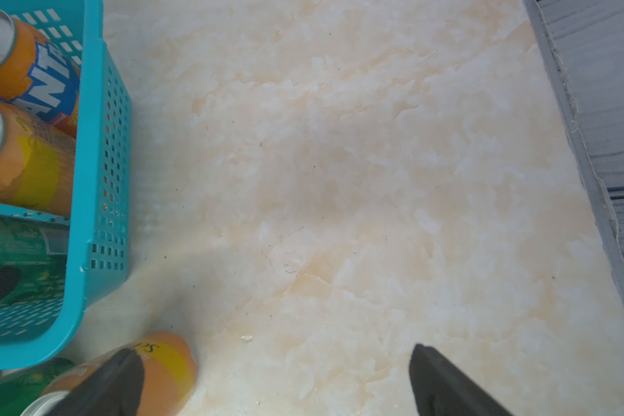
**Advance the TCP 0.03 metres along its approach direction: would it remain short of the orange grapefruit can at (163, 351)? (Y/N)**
Y

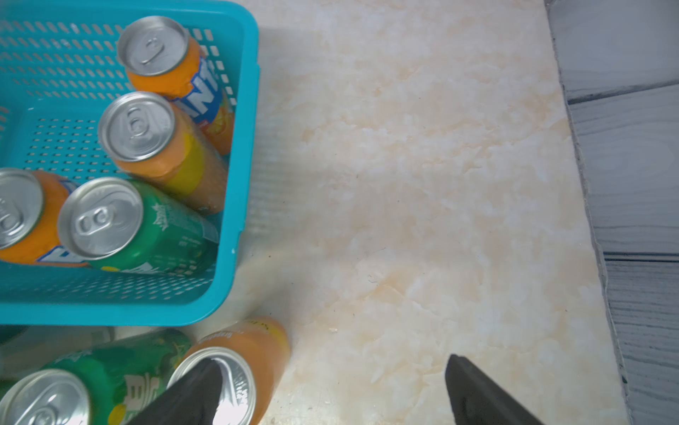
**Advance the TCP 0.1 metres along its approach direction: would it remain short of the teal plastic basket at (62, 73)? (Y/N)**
Y

